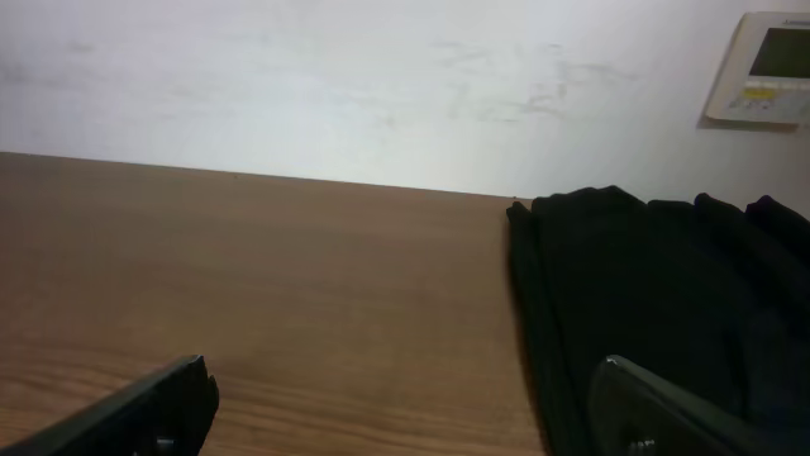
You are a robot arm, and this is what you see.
Give the horizontal offset in the image from the fingertips to the black cloth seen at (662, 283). Answer in centimetres. Roughly is fine. Answer: Just about 26 cm to the right.
Would moving the gripper 16 cm in its pointing direction leave it still before the black cloth? Answer: yes
